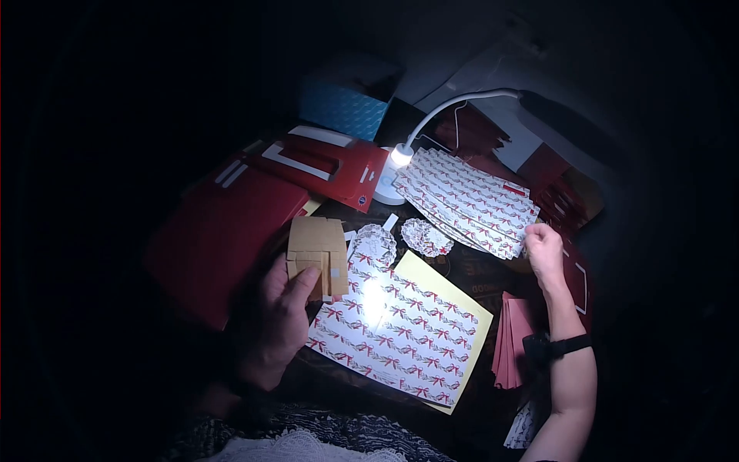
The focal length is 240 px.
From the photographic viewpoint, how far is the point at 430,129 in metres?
0.665

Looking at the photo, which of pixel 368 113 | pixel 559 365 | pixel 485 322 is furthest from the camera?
pixel 368 113

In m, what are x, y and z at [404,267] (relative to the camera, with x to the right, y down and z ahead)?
(0.028, 0.061, 0.400)

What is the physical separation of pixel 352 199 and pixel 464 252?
25.2cm

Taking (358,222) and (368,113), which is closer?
(358,222)

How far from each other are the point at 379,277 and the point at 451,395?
0.233 metres

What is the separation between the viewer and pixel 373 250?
39.5 cm

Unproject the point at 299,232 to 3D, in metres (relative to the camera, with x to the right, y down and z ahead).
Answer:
(-0.110, 0.002, 0.282)

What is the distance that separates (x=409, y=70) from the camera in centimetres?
64.8

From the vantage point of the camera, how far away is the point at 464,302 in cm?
40.1

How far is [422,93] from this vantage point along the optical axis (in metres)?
0.704

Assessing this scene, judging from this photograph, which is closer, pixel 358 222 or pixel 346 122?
pixel 358 222

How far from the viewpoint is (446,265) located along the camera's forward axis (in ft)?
1.437

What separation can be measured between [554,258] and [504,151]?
557 mm

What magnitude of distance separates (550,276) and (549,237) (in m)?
0.067

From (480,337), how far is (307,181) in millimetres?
412

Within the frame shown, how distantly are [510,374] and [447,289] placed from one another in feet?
0.673

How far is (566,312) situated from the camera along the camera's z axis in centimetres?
25.2

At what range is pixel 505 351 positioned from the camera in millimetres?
359

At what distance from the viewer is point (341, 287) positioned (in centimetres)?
25.9

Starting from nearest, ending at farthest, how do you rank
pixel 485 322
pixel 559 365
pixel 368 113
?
pixel 559 365, pixel 485 322, pixel 368 113

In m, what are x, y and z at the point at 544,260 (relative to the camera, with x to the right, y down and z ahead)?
(0.244, 0.045, 0.309)
